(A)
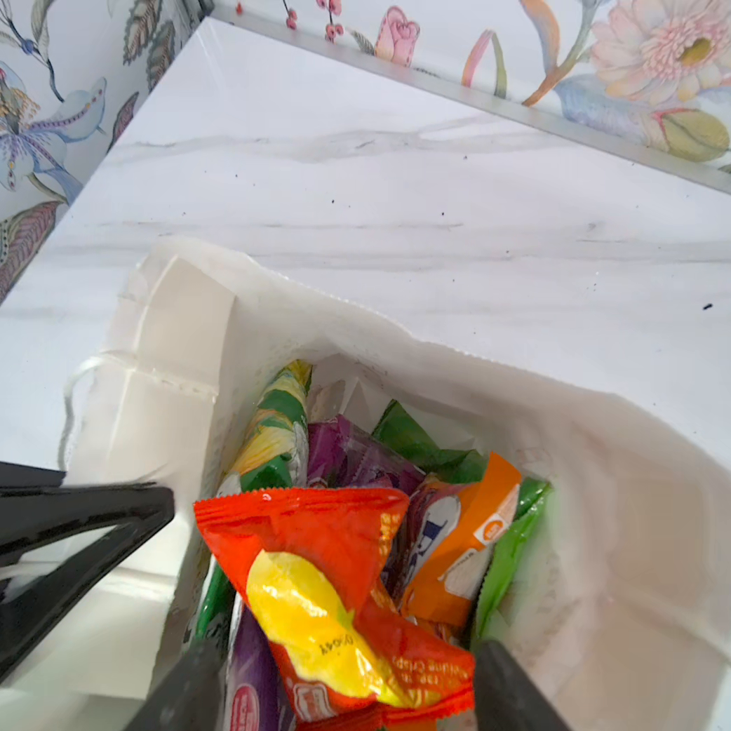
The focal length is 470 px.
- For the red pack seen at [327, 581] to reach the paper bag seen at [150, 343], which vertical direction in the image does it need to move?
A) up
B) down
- A) up
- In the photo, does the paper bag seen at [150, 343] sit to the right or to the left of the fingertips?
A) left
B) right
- A) left
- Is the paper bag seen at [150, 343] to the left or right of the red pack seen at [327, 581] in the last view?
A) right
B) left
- B) left
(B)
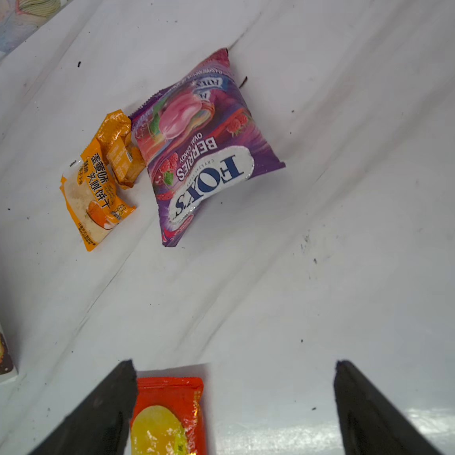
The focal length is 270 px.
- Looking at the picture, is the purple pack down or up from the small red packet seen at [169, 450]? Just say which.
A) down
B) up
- B) up
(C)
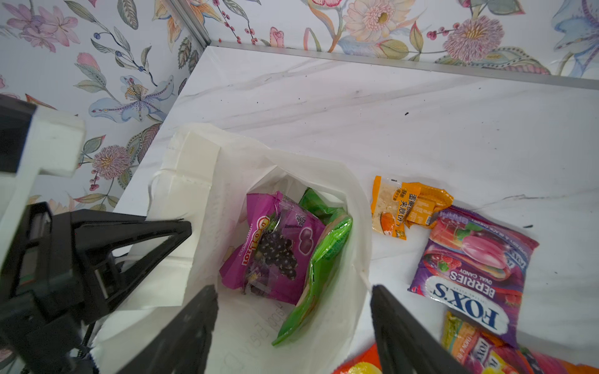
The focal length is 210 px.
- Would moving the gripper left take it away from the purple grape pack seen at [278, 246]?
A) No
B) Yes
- A) No
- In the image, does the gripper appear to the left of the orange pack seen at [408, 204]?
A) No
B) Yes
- B) Yes
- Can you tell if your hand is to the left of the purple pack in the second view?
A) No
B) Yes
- A) No
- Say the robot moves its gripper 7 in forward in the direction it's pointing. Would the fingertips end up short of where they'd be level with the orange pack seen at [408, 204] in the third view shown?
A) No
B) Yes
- B) Yes
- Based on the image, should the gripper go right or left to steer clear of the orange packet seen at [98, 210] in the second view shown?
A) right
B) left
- A) right
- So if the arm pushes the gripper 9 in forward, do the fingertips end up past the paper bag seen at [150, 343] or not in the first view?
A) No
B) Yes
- B) Yes
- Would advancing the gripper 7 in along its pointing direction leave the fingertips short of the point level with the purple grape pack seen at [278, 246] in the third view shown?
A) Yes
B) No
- B) No
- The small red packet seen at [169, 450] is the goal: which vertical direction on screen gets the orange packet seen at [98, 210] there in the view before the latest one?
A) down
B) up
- A) down
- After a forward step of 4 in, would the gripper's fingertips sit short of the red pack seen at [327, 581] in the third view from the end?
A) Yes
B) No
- B) No
